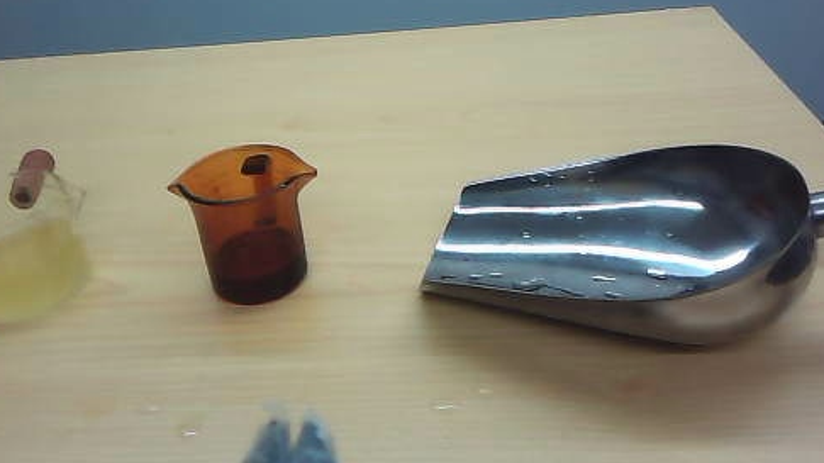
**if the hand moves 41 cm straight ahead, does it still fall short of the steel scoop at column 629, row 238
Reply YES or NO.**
NO.

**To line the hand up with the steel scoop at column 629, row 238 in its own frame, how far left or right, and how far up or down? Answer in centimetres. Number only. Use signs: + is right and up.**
+12.6, -14.6

